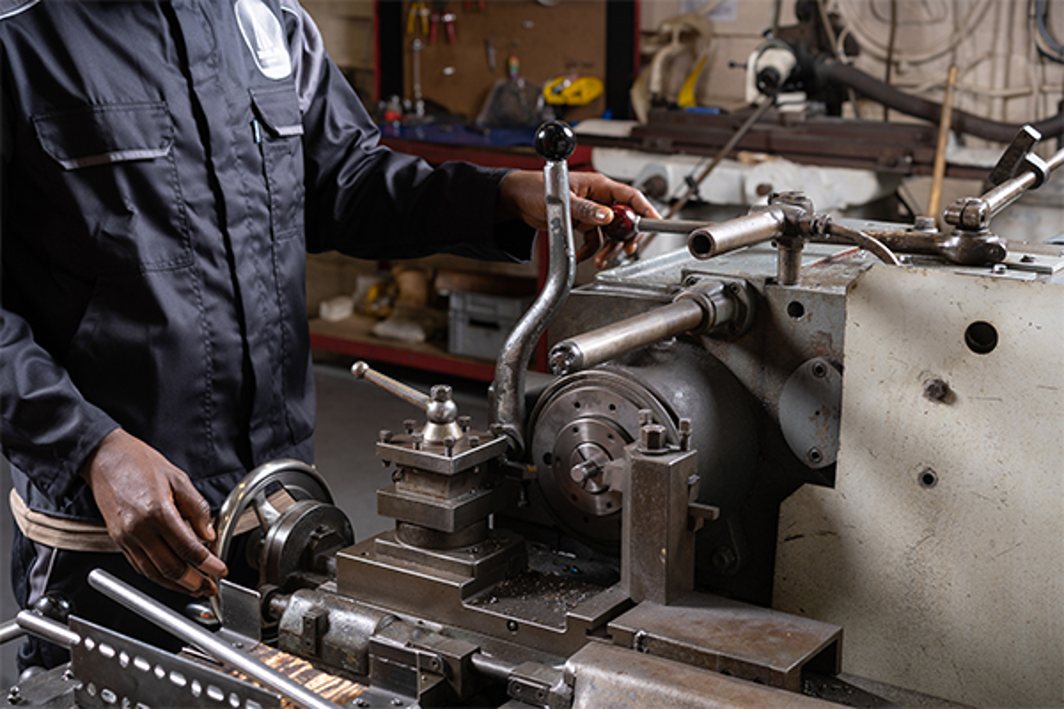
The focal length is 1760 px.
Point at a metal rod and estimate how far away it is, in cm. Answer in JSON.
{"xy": [538, 309], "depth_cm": 173.8}
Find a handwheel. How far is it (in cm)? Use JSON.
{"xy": [258, 500], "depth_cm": 175.3}
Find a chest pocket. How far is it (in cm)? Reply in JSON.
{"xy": [119, 183], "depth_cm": 189.7}
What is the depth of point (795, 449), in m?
1.718
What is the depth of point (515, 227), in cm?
208.2
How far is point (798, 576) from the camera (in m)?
1.709
